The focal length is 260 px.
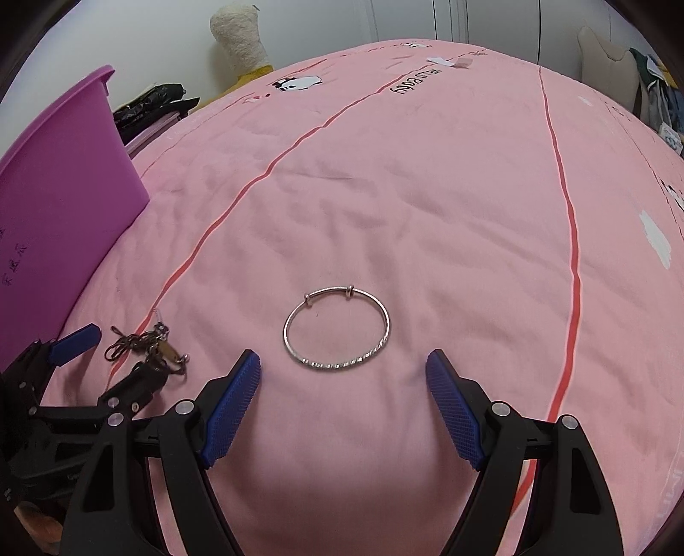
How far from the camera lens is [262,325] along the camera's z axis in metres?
0.134

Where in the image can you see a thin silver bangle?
[336,329]

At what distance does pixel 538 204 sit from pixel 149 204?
0.377 m

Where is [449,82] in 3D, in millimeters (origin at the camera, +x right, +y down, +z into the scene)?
(172, -342, 301)

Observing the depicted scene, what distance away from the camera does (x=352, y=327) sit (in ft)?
0.415

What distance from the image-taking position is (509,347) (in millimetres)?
107

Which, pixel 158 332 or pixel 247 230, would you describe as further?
pixel 247 230

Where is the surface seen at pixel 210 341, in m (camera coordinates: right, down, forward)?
(-0.075, 0.028, 0.134)

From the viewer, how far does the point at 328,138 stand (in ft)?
0.723

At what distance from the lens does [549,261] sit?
125mm

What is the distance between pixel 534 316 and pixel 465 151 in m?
0.156

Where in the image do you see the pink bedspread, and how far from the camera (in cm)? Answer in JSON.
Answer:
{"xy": [384, 192], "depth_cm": 16.9}

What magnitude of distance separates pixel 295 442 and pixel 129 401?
0.088 m

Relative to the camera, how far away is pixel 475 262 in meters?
0.133

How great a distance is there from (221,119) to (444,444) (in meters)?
0.463

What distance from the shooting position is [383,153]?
195 mm

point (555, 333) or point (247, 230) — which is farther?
point (247, 230)

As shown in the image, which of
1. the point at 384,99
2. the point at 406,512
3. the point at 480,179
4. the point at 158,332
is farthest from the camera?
the point at 384,99

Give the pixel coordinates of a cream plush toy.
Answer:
(240, 38)

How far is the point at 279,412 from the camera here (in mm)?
110
